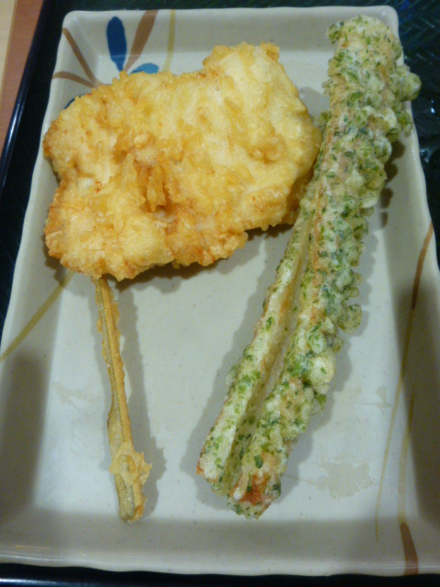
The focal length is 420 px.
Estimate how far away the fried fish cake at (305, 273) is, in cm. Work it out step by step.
Opposite edges: (389, 31), (240, 515)
True size ~ 17.5 cm
Size in the image = sqrt((389 - 240)**2 + (515 - 31)**2) = 506 px
Depth = focal length * true size / size in the image = 420 * 17.5 / 506 = 14.5 cm
